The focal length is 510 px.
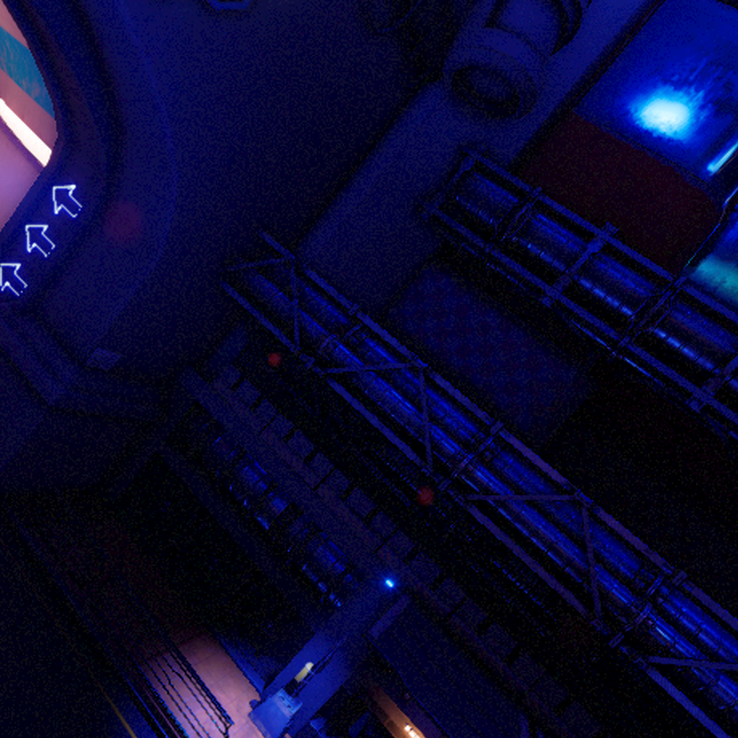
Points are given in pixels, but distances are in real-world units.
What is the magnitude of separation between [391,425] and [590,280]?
777 cm

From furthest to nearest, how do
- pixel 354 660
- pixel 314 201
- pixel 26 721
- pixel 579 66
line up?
pixel 579 66 > pixel 314 201 > pixel 354 660 > pixel 26 721

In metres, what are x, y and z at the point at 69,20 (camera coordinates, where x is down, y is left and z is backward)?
(-7.39, 6.42, -11.41)

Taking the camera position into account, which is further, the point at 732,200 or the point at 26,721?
the point at 732,200

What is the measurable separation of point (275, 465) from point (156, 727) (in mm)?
7374

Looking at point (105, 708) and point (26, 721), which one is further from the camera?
point (105, 708)

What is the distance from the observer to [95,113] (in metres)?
12.9

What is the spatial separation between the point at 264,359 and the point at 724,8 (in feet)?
63.5

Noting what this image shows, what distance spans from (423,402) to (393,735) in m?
9.21

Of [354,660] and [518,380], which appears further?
[518,380]

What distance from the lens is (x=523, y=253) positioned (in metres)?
18.0

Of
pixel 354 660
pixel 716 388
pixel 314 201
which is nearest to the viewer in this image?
pixel 354 660

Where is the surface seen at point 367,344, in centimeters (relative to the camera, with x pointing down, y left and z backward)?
(-64, 9, -1529)

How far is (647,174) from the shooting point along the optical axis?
1858cm

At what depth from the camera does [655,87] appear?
19343 mm

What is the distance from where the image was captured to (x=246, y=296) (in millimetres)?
17445

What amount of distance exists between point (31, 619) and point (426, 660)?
942cm

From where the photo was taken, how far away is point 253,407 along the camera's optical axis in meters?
16.5

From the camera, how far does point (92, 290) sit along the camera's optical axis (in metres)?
14.2

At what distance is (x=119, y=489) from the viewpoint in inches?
670

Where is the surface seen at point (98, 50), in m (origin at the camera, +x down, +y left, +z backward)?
(-7.07, 6.09, -11.94)

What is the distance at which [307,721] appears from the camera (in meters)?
13.8

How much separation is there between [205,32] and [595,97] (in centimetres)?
1458
